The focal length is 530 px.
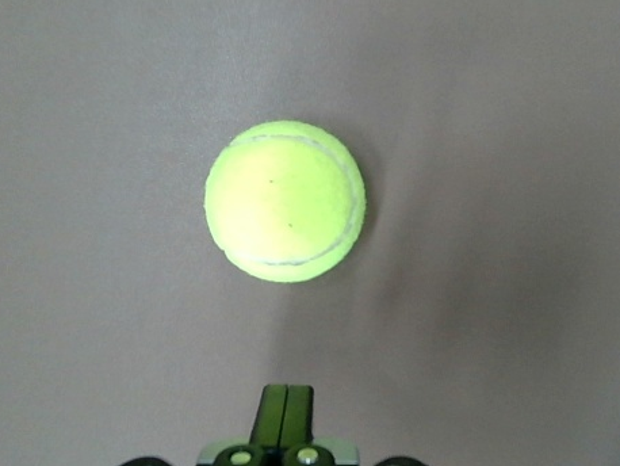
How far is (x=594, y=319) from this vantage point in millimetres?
253

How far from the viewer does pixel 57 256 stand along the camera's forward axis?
0.856ft

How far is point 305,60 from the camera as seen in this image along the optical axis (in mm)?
244

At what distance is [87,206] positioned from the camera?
0.257 metres

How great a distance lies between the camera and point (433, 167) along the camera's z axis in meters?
0.247

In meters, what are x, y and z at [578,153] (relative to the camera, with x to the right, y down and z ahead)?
(0.127, -0.037, 0.243)

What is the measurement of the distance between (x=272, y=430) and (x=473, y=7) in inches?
8.02

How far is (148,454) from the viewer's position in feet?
0.891

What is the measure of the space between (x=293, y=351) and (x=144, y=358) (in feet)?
0.245

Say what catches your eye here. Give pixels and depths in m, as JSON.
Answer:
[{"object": "ball", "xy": [284, 201], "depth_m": 0.205}]

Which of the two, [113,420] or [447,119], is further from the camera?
[113,420]

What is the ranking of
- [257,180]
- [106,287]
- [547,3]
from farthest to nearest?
[106,287]
[547,3]
[257,180]

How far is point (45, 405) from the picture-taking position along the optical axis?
271 millimetres

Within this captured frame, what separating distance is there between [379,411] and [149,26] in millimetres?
217

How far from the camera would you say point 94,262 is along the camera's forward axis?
0.854 ft

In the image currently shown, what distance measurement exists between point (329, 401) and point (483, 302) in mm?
90

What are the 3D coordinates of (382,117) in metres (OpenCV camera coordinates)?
(0.034, -0.055, 0.245)

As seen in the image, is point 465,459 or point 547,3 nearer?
point 547,3
